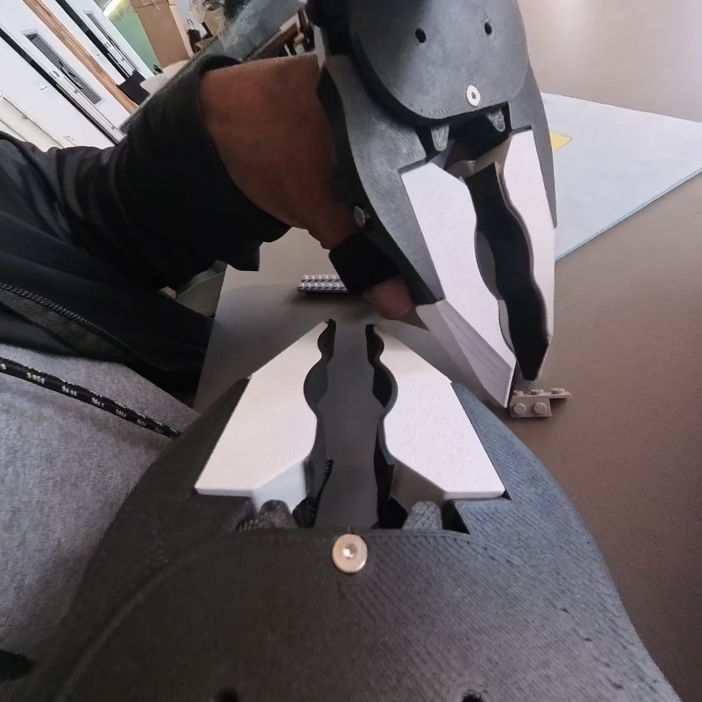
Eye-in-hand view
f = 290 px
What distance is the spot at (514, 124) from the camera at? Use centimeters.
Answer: 10.9 cm
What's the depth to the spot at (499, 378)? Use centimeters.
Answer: 11.9 cm
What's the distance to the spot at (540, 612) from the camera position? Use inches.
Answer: 1.8 in
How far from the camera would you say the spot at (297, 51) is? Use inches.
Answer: 157.0 in
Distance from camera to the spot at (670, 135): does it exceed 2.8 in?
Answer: Yes
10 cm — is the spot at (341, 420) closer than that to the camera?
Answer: No
